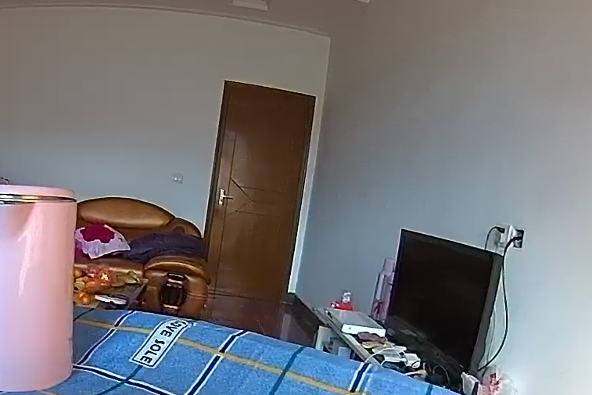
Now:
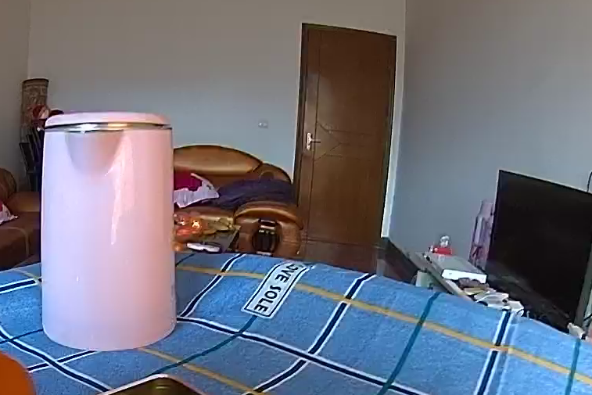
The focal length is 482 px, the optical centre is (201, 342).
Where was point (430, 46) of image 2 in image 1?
[347, 107]
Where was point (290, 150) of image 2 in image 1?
[203, 205]
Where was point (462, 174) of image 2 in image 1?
[368, 233]
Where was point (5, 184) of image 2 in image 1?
out of view
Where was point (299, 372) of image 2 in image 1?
out of view
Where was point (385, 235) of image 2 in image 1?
[292, 290]
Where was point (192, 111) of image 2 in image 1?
[110, 163]
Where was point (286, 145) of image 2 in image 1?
[199, 199]
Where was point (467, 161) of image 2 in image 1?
[374, 219]
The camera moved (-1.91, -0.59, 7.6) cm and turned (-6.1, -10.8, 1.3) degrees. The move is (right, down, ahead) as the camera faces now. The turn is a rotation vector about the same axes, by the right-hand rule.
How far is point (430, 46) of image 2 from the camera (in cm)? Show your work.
In image 1: (347, 107)
Lens distortion: too large to triangulate
Estimated depth ≈ 289.2 cm
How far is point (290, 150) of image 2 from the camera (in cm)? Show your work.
In image 1: (203, 205)
Lens distortion: too large to triangulate
Estimated depth ≈ 403.1 cm
